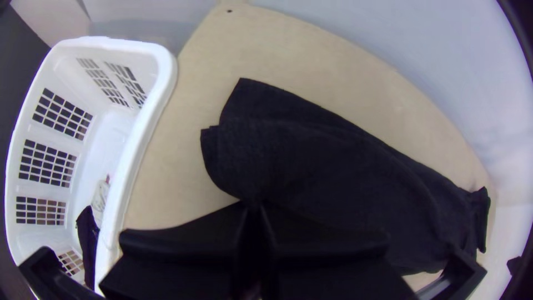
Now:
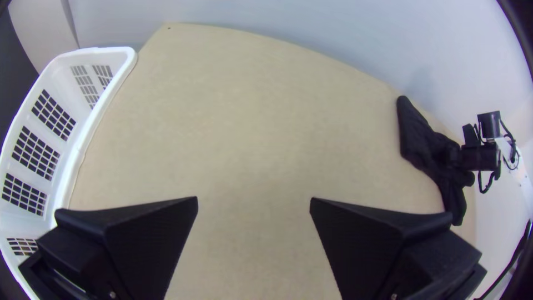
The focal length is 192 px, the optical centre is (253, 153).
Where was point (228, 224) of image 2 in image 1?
out of view
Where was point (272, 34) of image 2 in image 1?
[381, 54]
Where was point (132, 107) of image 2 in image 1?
[183, 185]
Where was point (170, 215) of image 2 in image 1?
on the gripper
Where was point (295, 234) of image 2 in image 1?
out of view
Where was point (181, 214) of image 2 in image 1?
on the gripper
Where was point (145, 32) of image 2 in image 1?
[185, 8]
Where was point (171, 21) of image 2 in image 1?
out of view
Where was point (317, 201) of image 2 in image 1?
on the gripper
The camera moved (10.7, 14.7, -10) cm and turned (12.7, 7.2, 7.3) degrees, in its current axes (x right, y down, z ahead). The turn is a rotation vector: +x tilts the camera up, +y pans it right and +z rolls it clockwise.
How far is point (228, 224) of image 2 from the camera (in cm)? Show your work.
Match in image 1: out of view, so can't triangulate
Depth ≈ 21.2 cm
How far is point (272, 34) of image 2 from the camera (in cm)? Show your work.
Match in image 1: (381, 54)
Lens distortion: too large to triangulate
Depth ≈ 37.0 cm
